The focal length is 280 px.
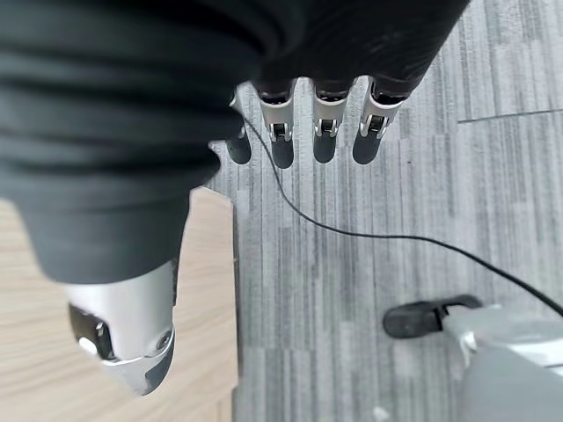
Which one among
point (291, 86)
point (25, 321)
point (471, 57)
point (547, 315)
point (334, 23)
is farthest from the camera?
point (471, 57)

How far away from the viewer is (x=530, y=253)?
53.0 centimetres

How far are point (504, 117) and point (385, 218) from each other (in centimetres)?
30.6

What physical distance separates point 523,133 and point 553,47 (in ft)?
0.64

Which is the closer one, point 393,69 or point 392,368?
point 393,69

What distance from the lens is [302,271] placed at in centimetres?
63.9

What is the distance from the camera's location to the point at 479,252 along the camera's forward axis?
552 millimetres

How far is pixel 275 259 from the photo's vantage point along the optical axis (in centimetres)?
65.8

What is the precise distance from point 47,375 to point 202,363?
28.7 cm

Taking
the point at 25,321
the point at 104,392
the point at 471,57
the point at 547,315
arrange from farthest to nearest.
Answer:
the point at 471,57
the point at 547,315
the point at 104,392
the point at 25,321

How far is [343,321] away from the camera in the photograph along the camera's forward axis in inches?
23.93

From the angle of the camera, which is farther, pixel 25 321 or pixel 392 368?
pixel 392 368

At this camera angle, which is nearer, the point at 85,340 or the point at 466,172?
the point at 85,340

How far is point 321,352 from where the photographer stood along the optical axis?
0.61 metres

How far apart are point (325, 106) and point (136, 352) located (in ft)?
0.40

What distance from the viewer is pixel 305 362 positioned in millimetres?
620

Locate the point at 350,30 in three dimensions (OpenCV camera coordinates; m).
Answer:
(0.019, -0.045, 0.065)

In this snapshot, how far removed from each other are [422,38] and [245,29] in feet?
0.14

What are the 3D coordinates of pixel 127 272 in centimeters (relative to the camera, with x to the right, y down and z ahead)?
(-3.0, 1.0, 6.1)

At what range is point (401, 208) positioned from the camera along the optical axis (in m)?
0.59

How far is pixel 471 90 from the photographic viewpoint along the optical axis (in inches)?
22.86

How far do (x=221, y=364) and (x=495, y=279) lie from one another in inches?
22.33

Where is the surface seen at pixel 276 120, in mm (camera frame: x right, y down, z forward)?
(5, -55, 148)
